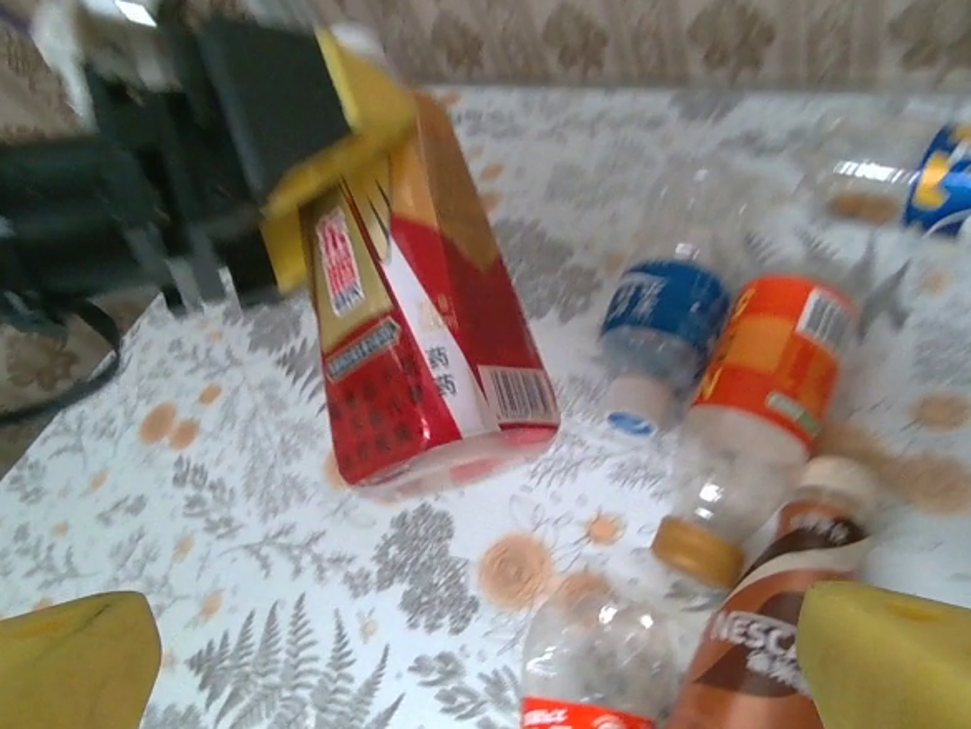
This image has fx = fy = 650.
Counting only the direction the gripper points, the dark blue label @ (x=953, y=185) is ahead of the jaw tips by 0.26 metres.
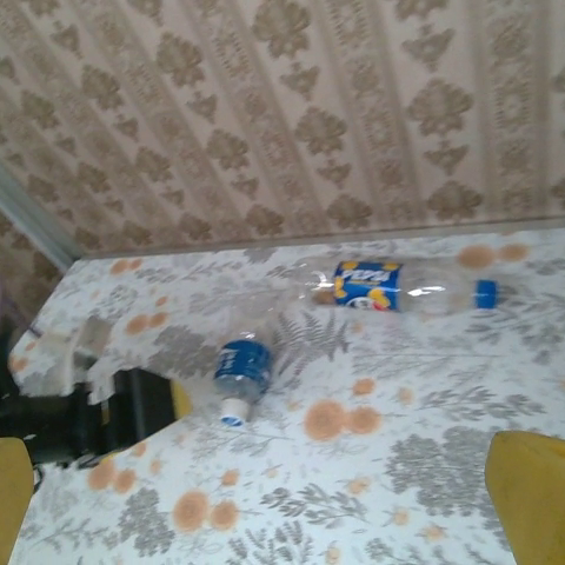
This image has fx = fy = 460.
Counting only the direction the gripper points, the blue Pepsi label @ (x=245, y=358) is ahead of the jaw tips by 0.36 metres.
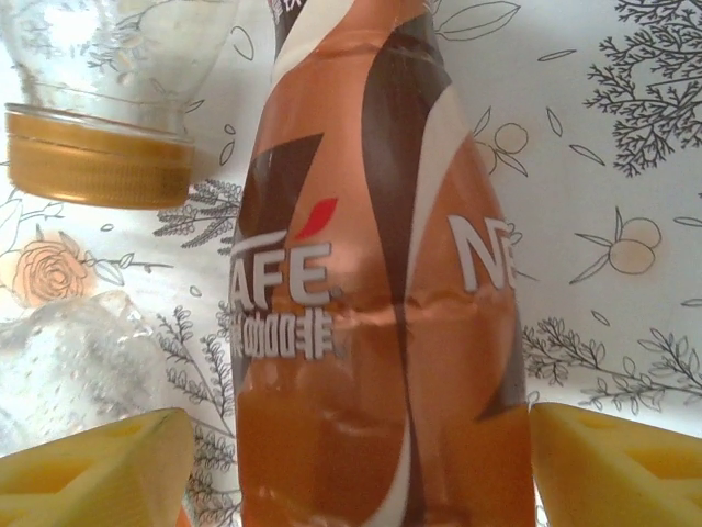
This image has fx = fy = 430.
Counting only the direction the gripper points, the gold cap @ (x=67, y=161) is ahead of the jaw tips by 0.02 metres.
